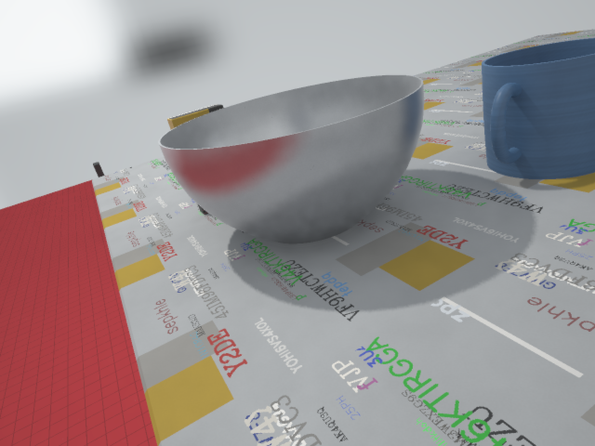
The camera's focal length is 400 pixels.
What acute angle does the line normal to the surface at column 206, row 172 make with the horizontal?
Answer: ~7 deg.
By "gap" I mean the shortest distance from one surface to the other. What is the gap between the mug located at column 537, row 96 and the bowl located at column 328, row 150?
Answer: ~5.0 centimetres.
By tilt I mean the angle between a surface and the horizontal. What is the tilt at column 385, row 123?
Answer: ~88 deg.
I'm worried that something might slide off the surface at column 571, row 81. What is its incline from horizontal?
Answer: ~90 deg.
